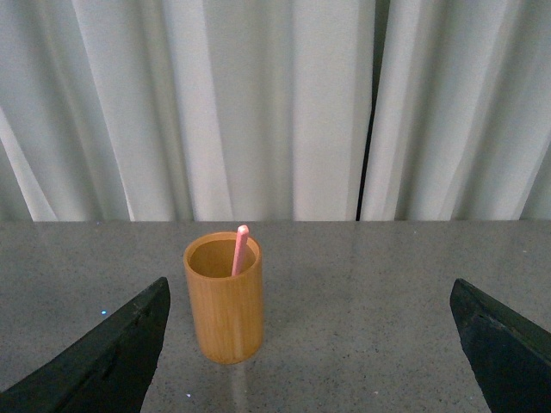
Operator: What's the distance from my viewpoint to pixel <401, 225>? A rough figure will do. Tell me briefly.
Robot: The depth is 0.64m.
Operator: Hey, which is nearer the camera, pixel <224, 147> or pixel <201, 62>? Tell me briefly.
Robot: Pixel <201, 62>, I think.
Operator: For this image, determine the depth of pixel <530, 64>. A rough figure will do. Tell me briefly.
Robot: It's 0.54m away.
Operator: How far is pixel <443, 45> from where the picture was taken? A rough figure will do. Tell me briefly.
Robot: About 0.53m.
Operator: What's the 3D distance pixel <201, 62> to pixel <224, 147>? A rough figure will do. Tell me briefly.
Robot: roughly 0.14m
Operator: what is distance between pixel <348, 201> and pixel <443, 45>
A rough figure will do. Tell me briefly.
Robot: Roughly 0.30m in a straight line.
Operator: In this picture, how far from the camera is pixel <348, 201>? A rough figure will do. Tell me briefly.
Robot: Around 0.65m.
